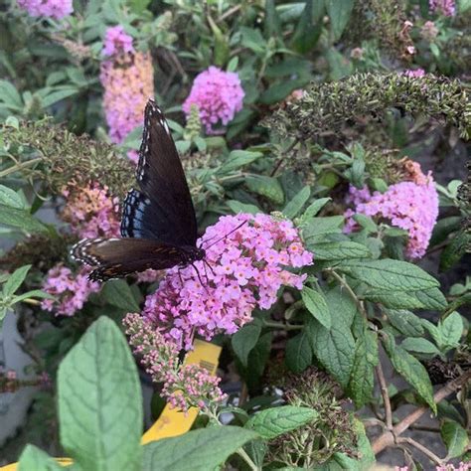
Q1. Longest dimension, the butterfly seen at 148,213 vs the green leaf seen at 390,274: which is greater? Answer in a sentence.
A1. I'd go with the butterfly.

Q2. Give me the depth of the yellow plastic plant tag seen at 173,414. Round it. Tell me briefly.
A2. Approximately 57 cm.

